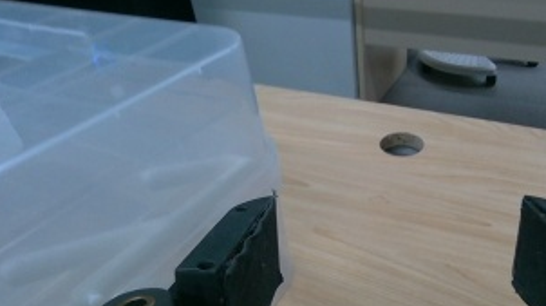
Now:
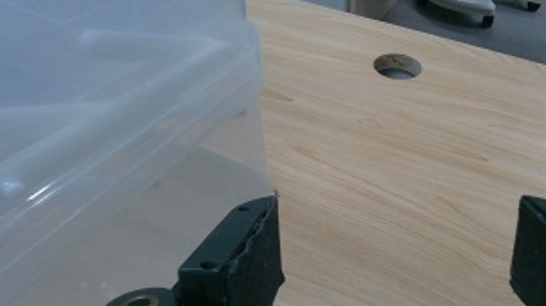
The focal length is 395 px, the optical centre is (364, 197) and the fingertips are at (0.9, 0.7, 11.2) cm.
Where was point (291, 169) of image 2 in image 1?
[311, 249]
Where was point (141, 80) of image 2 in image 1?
[186, 198]
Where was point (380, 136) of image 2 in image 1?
[390, 211]
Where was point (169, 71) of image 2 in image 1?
[206, 187]
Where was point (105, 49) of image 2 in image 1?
[160, 180]
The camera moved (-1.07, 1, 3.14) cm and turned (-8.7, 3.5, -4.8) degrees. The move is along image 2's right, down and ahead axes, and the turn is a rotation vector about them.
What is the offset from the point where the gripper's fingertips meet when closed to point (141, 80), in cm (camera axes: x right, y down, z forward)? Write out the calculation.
Match in image 1: (186, 198)
Lens distortion: small
Corrected for the turn = (186, 198) rotated by (8.7, -3.5, 4.8) degrees = (156, 120)
Shift in y = 120 - 80 = 40 px
Pixels from centre = 120 - 197 = -77 px
Depth = (focal length * move down - pixels from centre * move ahead) / shift = (395 * 1 - (-77) * 3.14) / 40 = (395 - (-241.78)) / 40 = 636.78 / 40 = 15.9 cm
Right of the camera = (x - centre x) * depth / focal length = (141 - 364) * 15.9 / 395 = -9.0 cm
Down from the camera = (y - centre y) * depth / focal length = (80 - 197) * 15.9 / 395 = -4.7 cm
From the fingertips = (right, down, depth) - fingertips = (-9.0, -4.7, 15.9) - (0.9, 0.7, 11.2) = (-9.9, -5.4, 4.7) cm
Would the fingertips close on that exact spot? no
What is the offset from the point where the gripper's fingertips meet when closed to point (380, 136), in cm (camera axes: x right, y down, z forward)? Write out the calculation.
Match in image 1: (390, 211)
Lens distortion: small
Corrected for the turn = (390, 211) rotated by (8.7, -3.5, 4.8) degrees = (367, 152)
Shift in y = 152 - 136 = 16 px
Pixels from centre = 152 - 197 = -45 px
Depth = (focal length * move down - pixels from centre * move ahead) / shift = (395 * 1 - (-45) * 3.14) / 16 = (395 - (-141.3)) / 16 = 536.3 / 16 = 33.5 cm
Right of the camera = (x - centre x) * depth / focal length = (380 - 364) * 33.5 / 395 = 1.4 cm
Down from the camera = (y - centre y) * depth / focal length = (136 - 197) * 33.5 / 395 = -5.2 cm
From the fingertips = (right, down, depth) - fingertips = (1.4, -5.2, 33.5) - (0.9, 0.7, 11.2) = (0.5, -5.9, 22.3) cm
Would the fingertips close on that exact spot? no
